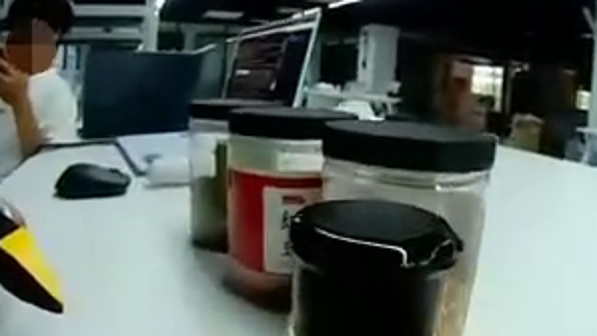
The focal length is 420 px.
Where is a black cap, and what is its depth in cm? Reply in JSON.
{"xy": [411, 147], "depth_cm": 17.4}
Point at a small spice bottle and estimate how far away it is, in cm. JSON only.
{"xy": [375, 259], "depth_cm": 8.4}
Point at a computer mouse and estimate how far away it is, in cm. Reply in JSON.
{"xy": [87, 179], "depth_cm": 43.2}
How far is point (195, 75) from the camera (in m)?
0.939
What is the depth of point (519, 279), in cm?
31.5
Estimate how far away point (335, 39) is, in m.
5.663
